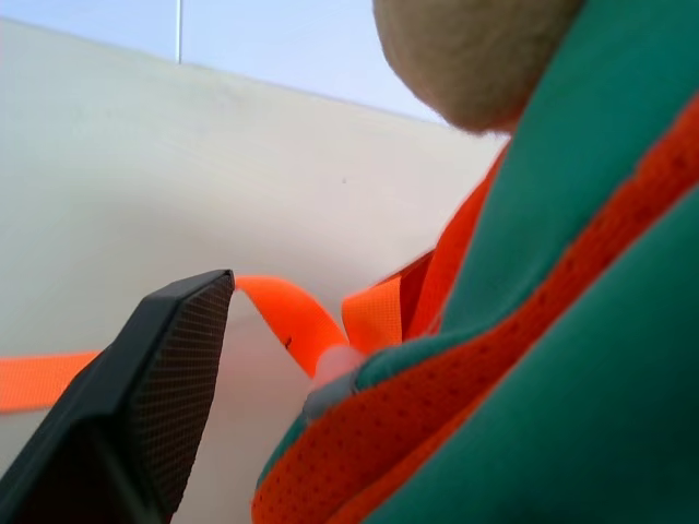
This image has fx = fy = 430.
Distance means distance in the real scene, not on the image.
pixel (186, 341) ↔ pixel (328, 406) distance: 26 mm
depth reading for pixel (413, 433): 61 mm
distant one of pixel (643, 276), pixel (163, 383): Pixel (163, 383)
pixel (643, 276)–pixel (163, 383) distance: 64 mm
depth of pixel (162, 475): 65 mm
